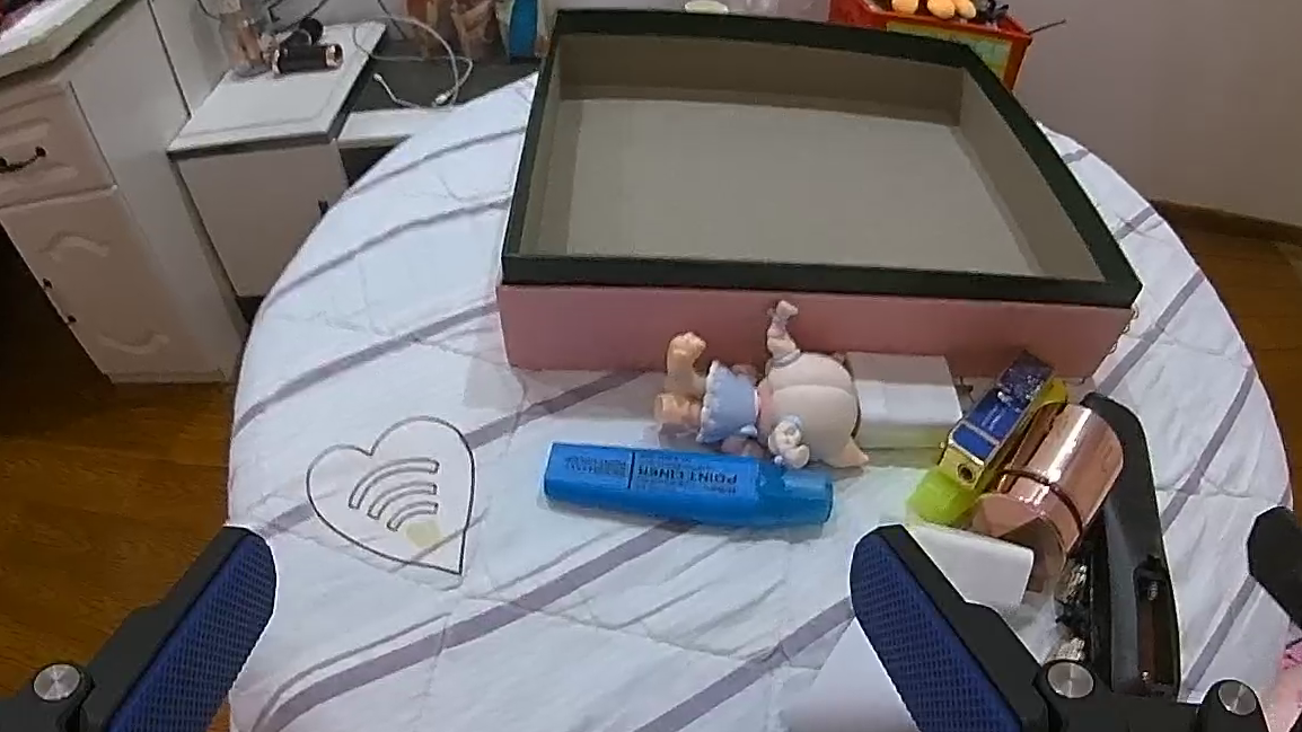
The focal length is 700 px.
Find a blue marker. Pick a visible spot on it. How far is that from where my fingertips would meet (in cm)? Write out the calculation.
Where the fingertips would meet: at (555, 513), depth ≈ 13.1 cm
Blue marker: at (639, 483), depth ≈ 23.9 cm
Ahead = object depth - fingertip depth = 23.9 - 13.1 = 10.8 cm
Right of the fingertips ≈ 2.9 cm
Down from the fingertips ≈ 1.8 cm
Total distance = √(ahead² + right² + down²) = √(10.8² + 2.9² + 1.8²) = 11.3 cm
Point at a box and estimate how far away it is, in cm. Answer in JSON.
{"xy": [707, 172], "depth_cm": 37.3}
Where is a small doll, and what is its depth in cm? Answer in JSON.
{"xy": [801, 411], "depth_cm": 23.8}
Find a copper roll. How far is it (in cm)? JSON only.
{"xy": [1058, 477], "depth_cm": 19.4}
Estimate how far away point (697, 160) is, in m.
0.380
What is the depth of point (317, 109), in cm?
101.1
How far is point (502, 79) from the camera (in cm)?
109.1
